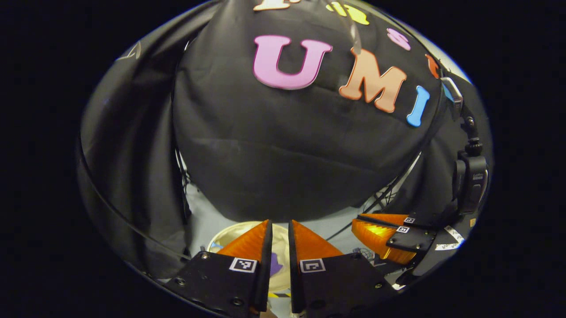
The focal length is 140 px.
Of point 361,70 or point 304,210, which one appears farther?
point 304,210

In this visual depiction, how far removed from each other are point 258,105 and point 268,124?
98 mm

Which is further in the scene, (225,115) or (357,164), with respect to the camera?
(357,164)

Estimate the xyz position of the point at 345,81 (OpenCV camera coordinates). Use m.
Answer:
(0.239, -0.349, 0.428)

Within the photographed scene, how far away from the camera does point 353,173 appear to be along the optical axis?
0.676m

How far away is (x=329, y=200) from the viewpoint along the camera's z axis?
2.650 ft

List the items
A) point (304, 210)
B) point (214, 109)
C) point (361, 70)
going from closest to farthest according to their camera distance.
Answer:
point (361, 70) → point (214, 109) → point (304, 210)

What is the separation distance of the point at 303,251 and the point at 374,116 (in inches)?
25.15

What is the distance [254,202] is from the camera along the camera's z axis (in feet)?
2.635

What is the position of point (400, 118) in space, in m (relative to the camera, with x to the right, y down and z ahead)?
(0.570, -0.234, 0.479)

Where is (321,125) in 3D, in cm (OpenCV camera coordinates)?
(15.5, -16.5, 54.2)

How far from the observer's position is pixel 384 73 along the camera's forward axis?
1.177 feet

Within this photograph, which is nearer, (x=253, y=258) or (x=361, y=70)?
(x=253, y=258)

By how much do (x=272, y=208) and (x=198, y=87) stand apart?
0.859 meters

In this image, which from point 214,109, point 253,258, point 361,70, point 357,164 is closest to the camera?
point 253,258

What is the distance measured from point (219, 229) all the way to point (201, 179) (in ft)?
1.634

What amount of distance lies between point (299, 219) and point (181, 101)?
109.7 centimetres

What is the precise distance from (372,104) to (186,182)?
115.6 cm

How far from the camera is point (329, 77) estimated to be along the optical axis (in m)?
0.430

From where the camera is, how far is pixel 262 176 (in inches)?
26.84

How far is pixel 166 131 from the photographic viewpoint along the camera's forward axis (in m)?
0.488

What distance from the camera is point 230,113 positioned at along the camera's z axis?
0.525 meters

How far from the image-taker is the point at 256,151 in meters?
0.607
